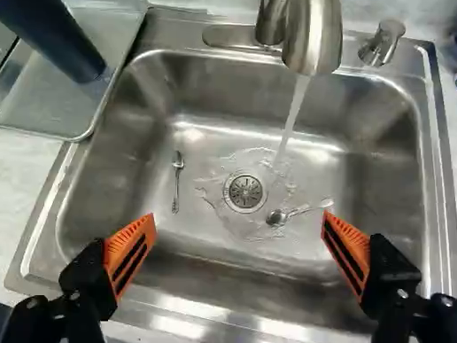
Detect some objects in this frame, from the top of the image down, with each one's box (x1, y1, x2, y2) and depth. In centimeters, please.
1. metal faucet: [358, 19, 406, 67]; 37.2 cm
2. metal spoon: [172, 151, 184, 214]; 55.8 cm
3. metal sink strainer: [223, 174, 267, 214]; 54.9 cm
4. metal spoon: [266, 198, 334, 226]; 51.4 cm

